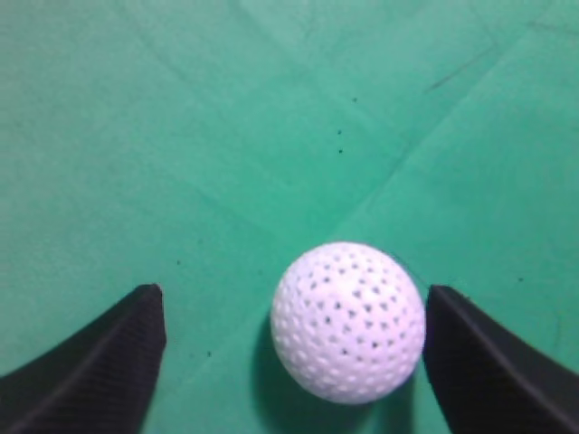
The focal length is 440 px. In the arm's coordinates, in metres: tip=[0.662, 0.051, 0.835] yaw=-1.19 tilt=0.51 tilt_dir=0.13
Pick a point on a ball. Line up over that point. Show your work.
Ball: pixel (349, 322)
Going straight down, the gripper lands at: (297, 319)
Offset right in the picture ~ 0.008 m
Offset up in the picture ~ 0.002 m
Picture right, in the arm's axes = (cos(yaw), sin(yaw)) = (cos(-1.19), sin(-1.19)) = (0.372, -0.928)
Picture up, in the arm's axes = (-sin(yaw), cos(yaw)) = (0.928, 0.372)
Move = offset right * picture right + offset up * picture up = 0.008 * (0.372, -0.928) + 0.002 * (0.928, 0.372) = (0.005, -0.007) m
Goal = tip + move = (0.662, 0.051) + (0.005, -0.007) = (0.667, 0.044) m
Distance to move = sqrt(0.005**2 + (-0.007)**2) = 0.009 m
Lined up already (within 0.02 m)? 0.009 < 0.02, so yes
